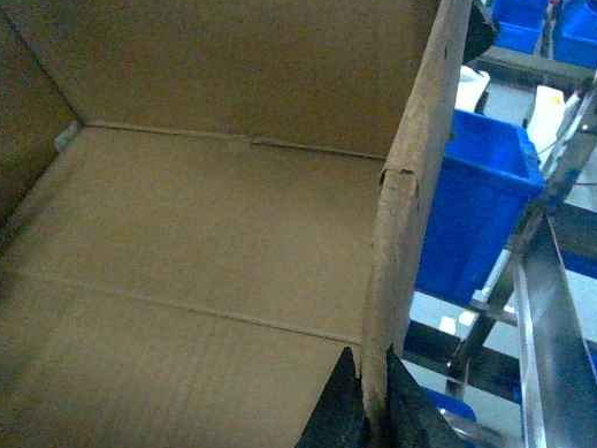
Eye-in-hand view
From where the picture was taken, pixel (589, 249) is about 80.8 cm away.
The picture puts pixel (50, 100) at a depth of 36.8 cm.
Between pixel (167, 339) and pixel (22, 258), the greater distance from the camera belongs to pixel (22, 258).
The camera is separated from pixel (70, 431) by 25.1 cm.
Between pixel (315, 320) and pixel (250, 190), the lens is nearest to pixel (315, 320).
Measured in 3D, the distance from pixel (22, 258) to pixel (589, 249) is 86.6 cm.
